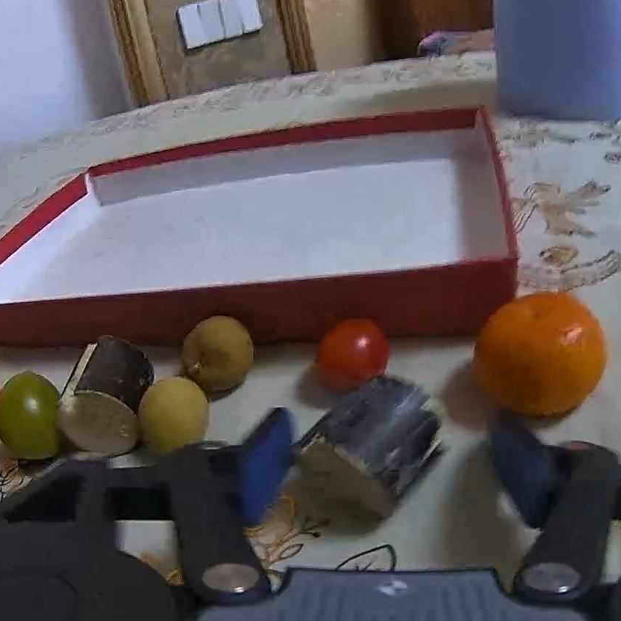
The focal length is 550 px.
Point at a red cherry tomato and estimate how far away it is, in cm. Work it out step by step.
Location: (355, 350)
Edges: (316, 372), (383, 335)
Apparent span = √((383 - 316)² + (372 - 335)²) = 77 px
Real span ≈ 2.7 cm
Depth = focal length × real span / apparent span = 550 × 2.7 / 77 = 19.3 cm
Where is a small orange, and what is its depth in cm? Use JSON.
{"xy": [539, 361], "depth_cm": 16.1}
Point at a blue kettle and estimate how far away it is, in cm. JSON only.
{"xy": [583, 33], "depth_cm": 38.0}
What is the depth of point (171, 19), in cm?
93.1
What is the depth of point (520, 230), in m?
0.273
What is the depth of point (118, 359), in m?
0.186
